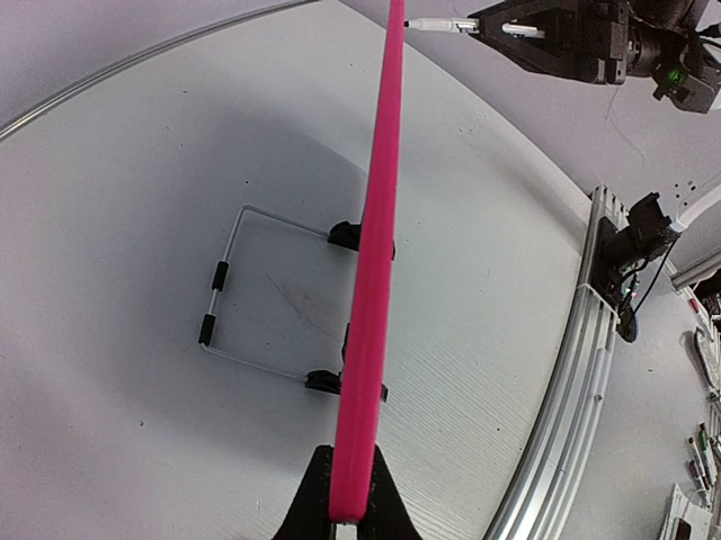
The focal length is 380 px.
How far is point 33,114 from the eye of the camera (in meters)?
0.35

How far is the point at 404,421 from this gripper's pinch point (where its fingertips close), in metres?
0.28

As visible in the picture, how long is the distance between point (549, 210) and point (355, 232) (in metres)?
0.39

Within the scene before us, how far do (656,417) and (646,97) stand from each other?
1.886ft

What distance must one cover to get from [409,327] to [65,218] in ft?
1.24

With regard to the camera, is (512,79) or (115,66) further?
(512,79)

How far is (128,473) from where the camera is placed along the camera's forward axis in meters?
0.24

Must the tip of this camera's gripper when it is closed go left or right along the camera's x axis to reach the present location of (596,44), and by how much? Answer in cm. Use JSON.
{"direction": "right", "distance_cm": 16.6}

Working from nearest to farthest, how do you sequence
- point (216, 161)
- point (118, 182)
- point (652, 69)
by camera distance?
point (652, 69) < point (118, 182) < point (216, 161)

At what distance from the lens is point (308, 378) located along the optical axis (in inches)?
13.14

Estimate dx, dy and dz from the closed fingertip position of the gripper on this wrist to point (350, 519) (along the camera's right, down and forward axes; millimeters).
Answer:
(0, -7, -37)

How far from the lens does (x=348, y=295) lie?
38.9 centimetres

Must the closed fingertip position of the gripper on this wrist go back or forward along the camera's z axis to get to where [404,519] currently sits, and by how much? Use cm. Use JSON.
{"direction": "back", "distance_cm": 3.2}

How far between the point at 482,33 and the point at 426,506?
0.39 meters

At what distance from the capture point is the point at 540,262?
1.716ft

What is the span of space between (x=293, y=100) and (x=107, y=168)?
10.43 inches

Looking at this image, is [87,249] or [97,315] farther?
[87,249]

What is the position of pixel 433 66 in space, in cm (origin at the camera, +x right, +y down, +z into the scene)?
(16.5, -39.3, 69.0)

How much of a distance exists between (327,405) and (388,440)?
6.7 cm

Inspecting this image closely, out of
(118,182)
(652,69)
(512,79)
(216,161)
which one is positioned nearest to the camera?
(652,69)

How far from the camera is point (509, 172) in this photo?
1.966 feet

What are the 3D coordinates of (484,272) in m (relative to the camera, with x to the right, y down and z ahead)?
(0.171, 0.013, 0.470)

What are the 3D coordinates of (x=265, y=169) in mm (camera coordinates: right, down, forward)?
(-98, -108, 425)

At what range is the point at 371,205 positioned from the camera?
0.08m

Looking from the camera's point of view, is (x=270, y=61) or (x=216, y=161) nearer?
(x=216, y=161)

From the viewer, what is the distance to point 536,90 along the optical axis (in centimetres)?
64.3

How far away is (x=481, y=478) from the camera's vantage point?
13.42 inches
